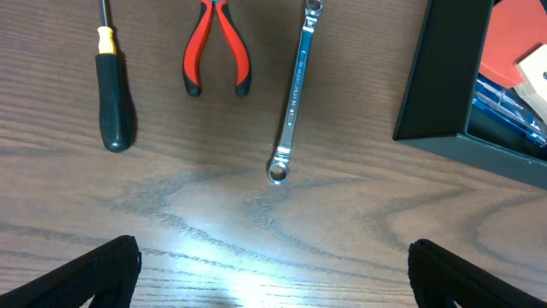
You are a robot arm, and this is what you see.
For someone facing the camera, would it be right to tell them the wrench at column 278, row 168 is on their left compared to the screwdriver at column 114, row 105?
Yes
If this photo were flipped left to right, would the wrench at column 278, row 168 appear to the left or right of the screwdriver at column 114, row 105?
Left
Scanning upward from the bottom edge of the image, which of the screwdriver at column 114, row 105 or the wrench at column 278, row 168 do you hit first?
The wrench
